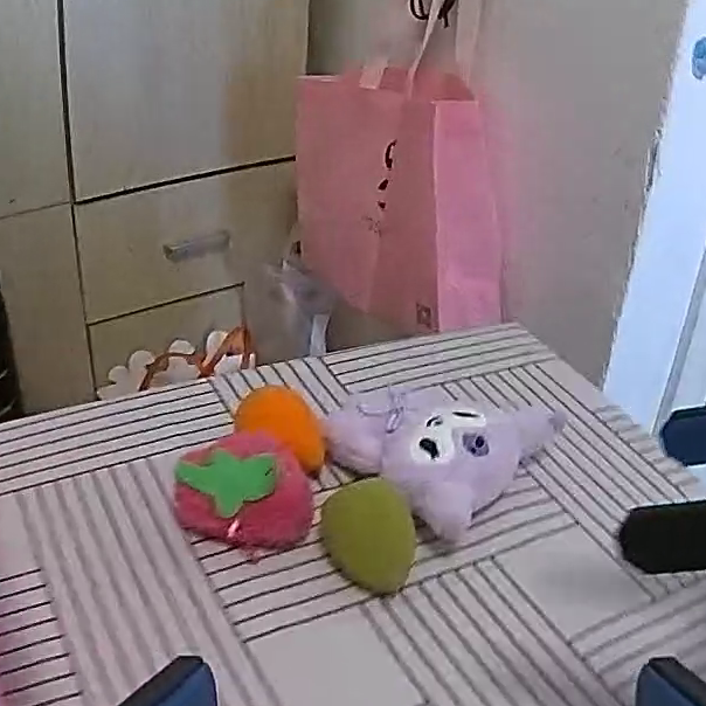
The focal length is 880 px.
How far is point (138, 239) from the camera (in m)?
1.14
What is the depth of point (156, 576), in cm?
38.3
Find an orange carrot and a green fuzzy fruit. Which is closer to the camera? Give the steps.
Orange carrot: at (279, 422), depth ≈ 43.1 cm
Green fuzzy fruit: at (368, 539), depth ≈ 37.8 cm
Comparison: 37.8 < 43.1
Closer: green fuzzy fruit
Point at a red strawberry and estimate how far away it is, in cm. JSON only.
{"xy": [243, 490], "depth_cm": 38.5}
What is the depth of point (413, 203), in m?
0.85
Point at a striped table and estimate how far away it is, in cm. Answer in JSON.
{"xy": [407, 682], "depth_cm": 35.2}
